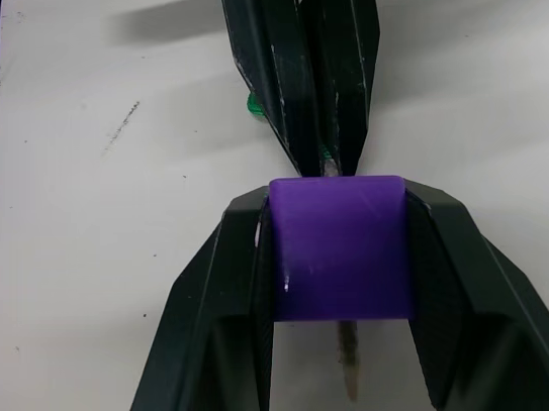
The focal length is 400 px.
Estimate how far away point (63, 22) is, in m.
0.143
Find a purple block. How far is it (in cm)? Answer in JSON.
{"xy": [340, 228], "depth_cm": 7.9}
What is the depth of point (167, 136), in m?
0.122
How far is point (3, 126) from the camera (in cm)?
12.7
